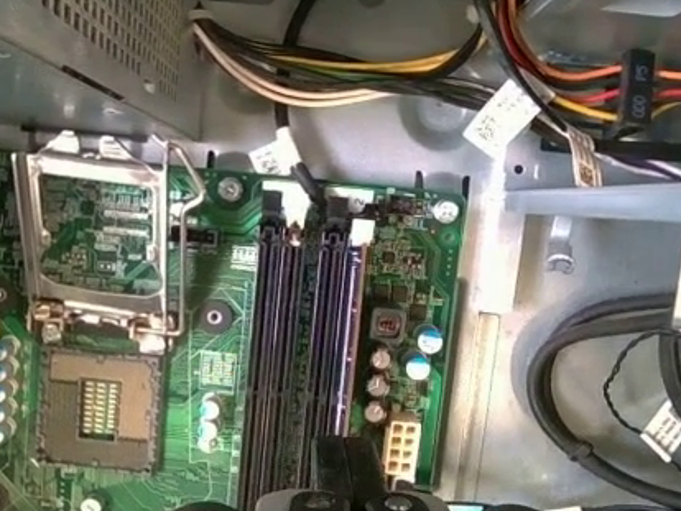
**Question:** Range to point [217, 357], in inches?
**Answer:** around 8.7 inches

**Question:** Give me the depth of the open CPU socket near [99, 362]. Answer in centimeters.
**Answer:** around 21.5 centimeters

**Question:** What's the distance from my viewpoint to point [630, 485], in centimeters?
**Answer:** around 22.7 centimeters

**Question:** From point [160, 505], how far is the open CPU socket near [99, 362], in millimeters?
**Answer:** around 56 millimeters

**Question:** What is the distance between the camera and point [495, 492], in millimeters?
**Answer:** around 244 millimeters

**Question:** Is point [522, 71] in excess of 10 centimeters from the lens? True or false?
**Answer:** true

